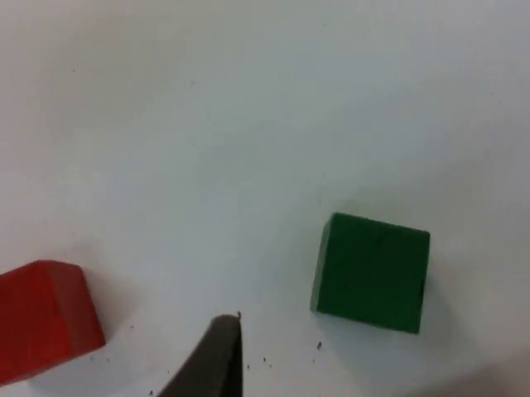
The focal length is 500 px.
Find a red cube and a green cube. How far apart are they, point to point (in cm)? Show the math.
Red cube: pixel (50, 326), depth ≈ 23.9 cm
Green cube: pixel (373, 260), depth ≈ 24.3 cm
Offset across the image ≈ 15.6 cm
Depth offset = 24.3 − 23.9 = 0.4 cm
Total distance = √(offset across the image² + depth offset²) = √(15.6² + 0.4²) = 15.6 cm
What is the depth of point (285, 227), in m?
0.298
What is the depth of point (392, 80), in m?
0.315
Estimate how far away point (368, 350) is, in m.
0.283
